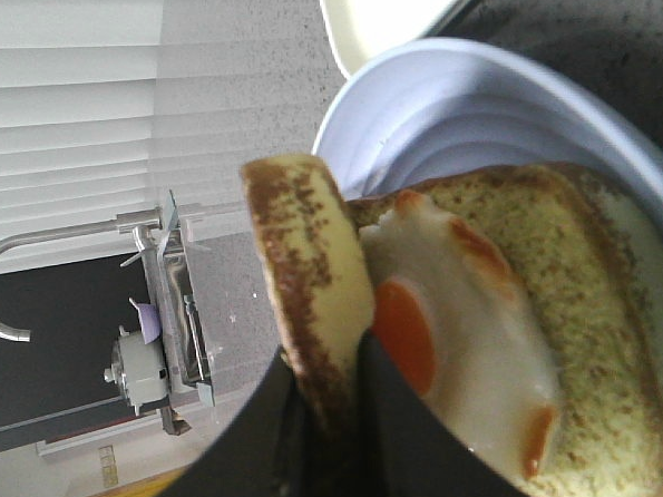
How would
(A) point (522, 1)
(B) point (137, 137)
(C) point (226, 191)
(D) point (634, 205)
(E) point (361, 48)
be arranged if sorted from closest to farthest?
(D) point (634, 205)
(A) point (522, 1)
(E) point (361, 48)
(C) point (226, 191)
(B) point (137, 137)

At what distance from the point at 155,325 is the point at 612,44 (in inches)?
67.69

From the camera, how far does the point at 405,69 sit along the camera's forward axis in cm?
17.1

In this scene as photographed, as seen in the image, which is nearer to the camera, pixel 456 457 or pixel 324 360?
pixel 456 457

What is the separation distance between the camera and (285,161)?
106mm

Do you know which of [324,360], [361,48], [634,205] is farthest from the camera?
[361,48]

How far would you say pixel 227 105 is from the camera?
48.1cm

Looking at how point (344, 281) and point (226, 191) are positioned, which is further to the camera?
point (226, 191)

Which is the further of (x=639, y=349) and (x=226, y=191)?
(x=226, y=191)

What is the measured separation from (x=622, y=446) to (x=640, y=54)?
0.088m

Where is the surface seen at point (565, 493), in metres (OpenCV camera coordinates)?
(0.055, 0.057, 0.133)

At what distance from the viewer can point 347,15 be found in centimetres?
24.0

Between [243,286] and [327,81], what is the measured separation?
27.9cm

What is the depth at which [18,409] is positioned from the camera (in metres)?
1.804

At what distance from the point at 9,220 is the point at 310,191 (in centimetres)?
146.4

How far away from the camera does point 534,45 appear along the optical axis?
15.8 centimetres

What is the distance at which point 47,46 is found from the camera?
0.734 meters

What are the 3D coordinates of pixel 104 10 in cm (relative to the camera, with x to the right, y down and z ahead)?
(-29.0, -30.4, 69.3)

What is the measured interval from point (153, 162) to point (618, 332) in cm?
111.3

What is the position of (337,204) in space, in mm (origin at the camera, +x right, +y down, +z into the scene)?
(1, -8, 104)

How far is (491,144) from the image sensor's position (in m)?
0.181

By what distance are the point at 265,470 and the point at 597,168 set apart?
0.380ft

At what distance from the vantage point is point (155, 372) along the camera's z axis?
1.778 metres
